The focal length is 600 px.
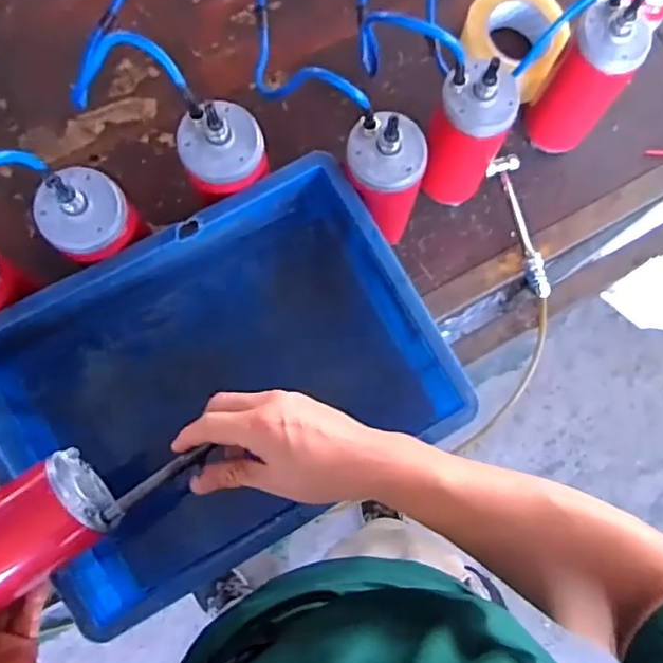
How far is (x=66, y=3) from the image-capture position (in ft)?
2.57

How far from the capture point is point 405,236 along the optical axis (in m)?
0.74

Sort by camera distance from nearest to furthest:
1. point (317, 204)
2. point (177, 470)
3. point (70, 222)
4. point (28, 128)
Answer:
1. point (177, 470)
2. point (70, 222)
3. point (317, 204)
4. point (28, 128)

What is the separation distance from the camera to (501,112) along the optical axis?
1.923 feet

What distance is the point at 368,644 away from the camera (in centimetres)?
37.9

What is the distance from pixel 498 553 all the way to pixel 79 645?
4.226 feet

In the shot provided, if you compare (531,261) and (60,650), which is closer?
(531,261)

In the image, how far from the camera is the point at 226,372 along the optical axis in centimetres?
73.2

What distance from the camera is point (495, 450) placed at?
4.721 ft

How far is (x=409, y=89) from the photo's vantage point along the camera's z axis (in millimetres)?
783

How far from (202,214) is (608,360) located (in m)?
1.24

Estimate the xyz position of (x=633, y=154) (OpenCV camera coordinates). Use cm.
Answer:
(38.5, -22.3, 76.2)

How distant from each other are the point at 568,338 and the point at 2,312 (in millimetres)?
1294

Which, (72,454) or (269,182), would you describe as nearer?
(72,454)

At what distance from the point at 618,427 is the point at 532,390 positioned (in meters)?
0.24

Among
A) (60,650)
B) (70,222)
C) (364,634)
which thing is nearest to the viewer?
(364,634)

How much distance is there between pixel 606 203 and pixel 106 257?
579mm

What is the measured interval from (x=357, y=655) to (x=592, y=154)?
65.6cm

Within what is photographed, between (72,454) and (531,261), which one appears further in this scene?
(531,261)

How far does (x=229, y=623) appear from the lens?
502 millimetres

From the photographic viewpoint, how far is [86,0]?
0.79 metres

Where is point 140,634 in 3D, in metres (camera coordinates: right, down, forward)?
(-0.429, 0.684, 1.331)

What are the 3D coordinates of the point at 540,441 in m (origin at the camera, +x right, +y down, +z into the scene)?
(0.523, 0.275, 1.444)
